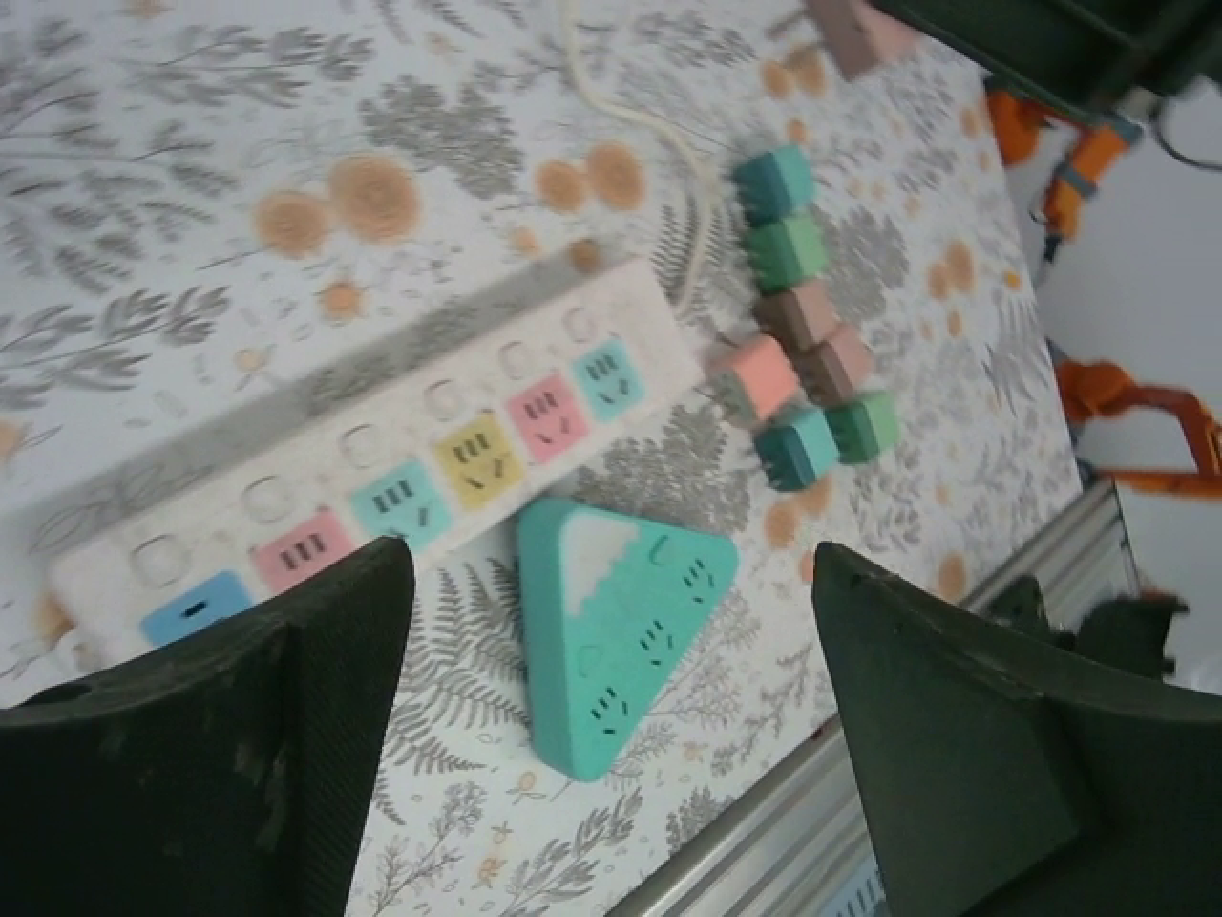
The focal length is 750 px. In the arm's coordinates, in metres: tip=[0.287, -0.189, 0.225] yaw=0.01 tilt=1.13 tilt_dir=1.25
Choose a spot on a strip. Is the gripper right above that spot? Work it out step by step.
Strip: at (380, 469)
Spot straight below the gripper: (335, 567)
Error right in the image ~ 0.008 m
Error up in the image ~ 0.040 m
Image right, in the arm's axes = (cos(yaw), sin(yaw)) = (cos(0.01), sin(0.01)) = (1.000, 0.010)
Image up, in the arm's axes = (-sin(yaw), cos(yaw)) = (-0.010, 1.000)
Move = error right * image right + error up * image up = 0.008 * (1.000, 0.010) + 0.040 * (-0.010, 1.000) = (0.008, 0.040) m
New position = tip + move = (0.287, -0.189) + (0.008, 0.040) = (0.295, -0.149) m
Length of the move = sqrt(0.008**2 + 0.040**2) = 0.041 m
Lined up (within 0.02 m)? 0.041 >= 0.02, so no
